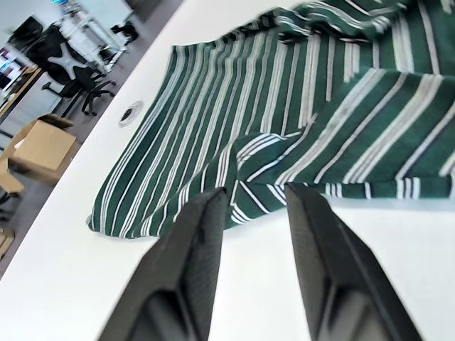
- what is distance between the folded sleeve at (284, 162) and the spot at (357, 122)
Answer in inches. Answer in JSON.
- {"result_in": 2.4}
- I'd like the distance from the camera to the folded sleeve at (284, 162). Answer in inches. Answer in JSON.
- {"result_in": 6.9}
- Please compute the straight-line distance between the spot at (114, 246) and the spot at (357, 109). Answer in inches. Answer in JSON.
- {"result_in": 11.2}
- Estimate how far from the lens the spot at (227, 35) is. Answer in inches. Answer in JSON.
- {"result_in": 14.4}
